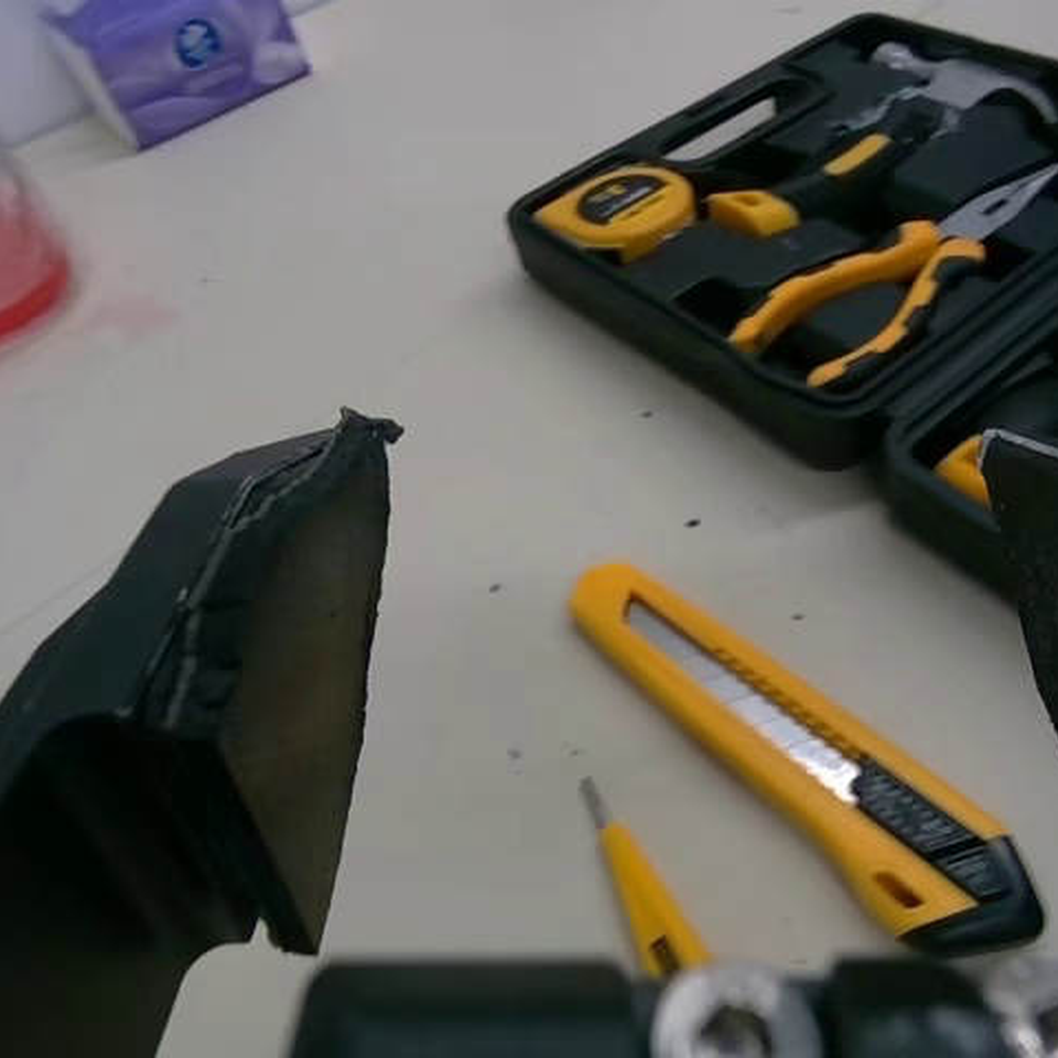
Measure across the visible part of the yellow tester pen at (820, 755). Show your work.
Actual size ≈ 13.5 cm
Opposite edges: (624, 565), (1014, 944)
Size in pixels = √((1014 - 624)² + (944 - 565)²) = 544 px
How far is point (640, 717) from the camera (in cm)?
23.2
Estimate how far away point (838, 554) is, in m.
0.26
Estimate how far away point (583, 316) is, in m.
0.35
